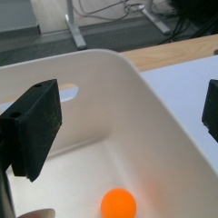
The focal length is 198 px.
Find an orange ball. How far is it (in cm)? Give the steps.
Position in the image: (118, 203)
Opposite edges: (101, 202), (135, 202)
Size in the image = 135 − 101 = 34 px
Physical size ≈ 4.0 cm
Depth = focal length × physical size ÷ size in the image = 198 × 4.0 ÷ 34 = 23.3 cm
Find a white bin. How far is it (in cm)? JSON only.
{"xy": [163, 136], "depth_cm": 17.4}
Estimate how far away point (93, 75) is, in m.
0.22
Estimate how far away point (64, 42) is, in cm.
163.4
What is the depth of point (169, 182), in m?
0.19
